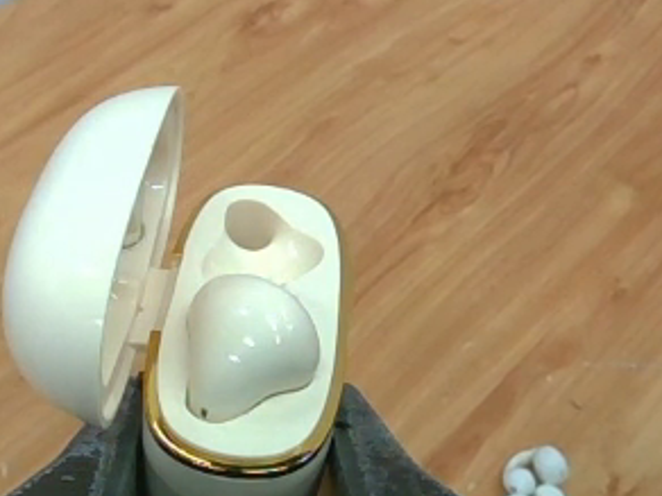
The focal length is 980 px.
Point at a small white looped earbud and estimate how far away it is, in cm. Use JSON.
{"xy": [248, 320], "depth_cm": 10.7}
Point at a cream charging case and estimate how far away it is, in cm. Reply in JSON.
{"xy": [100, 311], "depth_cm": 10.0}
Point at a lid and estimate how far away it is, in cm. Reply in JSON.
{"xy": [94, 225], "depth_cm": 10.4}
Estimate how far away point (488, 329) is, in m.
0.474
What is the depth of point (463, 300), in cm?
48.6
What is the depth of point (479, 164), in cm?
54.6
